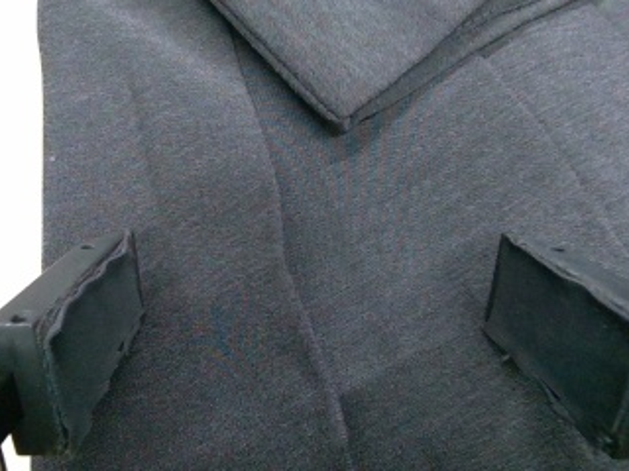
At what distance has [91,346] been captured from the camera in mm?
75

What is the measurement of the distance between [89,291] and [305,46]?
10.5 centimetres

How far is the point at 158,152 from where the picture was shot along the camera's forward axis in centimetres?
12.7

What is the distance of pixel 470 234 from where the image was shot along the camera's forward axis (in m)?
0.124

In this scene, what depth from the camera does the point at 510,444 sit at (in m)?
0.098

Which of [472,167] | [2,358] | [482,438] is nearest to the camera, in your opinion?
[2,358]

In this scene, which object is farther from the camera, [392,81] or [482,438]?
[392,81]

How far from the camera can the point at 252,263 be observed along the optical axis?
11.5 centimetres

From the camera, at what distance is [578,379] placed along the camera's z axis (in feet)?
0.257

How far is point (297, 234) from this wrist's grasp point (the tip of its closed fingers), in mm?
14

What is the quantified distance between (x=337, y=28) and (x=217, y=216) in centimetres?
7.7

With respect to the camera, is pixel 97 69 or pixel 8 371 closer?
pixel 8 371

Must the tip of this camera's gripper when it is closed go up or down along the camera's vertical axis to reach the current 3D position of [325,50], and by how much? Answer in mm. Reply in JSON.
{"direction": "up", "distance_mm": 68}

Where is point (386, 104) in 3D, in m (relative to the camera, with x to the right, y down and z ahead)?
(0.024, -0.044, 0.148)

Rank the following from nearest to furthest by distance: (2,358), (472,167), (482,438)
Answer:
(2,358)
(482,438)
(472,167)

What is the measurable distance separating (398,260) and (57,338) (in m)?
0.087

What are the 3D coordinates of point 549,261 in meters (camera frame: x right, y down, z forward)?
(0.045, 0.005, 0.085)

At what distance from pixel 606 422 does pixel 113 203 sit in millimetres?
121

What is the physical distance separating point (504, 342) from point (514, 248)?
2.2 centimetres

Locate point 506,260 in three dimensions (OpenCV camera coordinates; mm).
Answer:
(41, 5, 96)

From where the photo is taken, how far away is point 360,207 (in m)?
0.132

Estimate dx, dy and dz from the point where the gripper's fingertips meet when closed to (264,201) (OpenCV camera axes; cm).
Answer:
(-1.5, -1.8, 1.1)

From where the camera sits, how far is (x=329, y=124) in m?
0.148

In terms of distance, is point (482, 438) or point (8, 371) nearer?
point (8, 371)

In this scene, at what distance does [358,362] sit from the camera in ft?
0.346

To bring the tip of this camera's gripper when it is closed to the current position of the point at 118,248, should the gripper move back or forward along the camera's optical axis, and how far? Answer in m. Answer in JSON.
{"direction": "back", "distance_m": 0.026}

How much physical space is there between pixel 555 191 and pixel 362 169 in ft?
0.182
